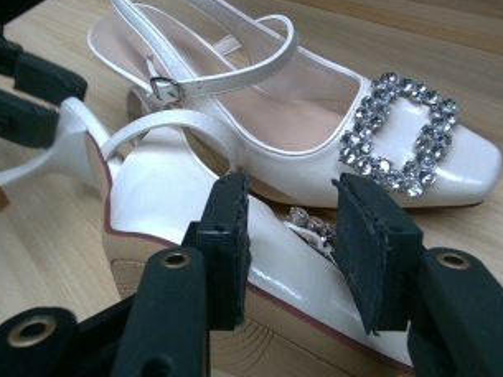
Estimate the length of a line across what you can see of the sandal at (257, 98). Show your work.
True size ≈ 22.4 cm
Endpoints: (99, 21), (473, 203)
Size in the image = √((473 − 99)² + (203 − 21)²) = 416 px
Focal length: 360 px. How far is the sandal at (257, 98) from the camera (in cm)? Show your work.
Distance from the camera = focal length × true size / size in the image = 360 × 22.4 / 416 = 19.4 cm
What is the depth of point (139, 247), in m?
0.11
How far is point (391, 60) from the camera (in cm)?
24.1
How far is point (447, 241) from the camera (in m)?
0.16
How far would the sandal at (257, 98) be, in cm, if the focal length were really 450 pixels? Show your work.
Distance from the camera = focal length × true size / size in the image = 450 × 22.4 / 416 = 24.2 cm
